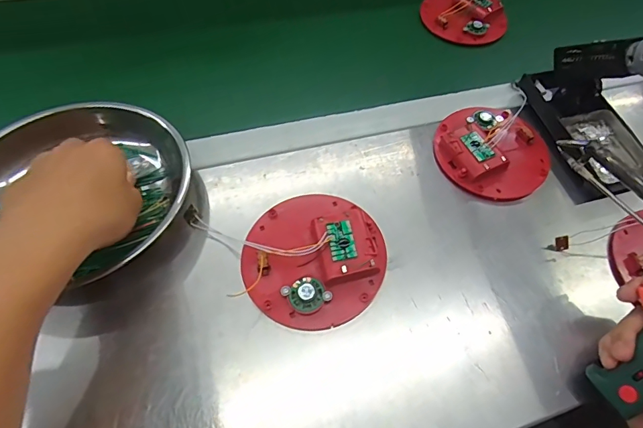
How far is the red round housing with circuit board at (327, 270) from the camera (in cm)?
35.7
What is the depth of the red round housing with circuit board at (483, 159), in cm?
43.9
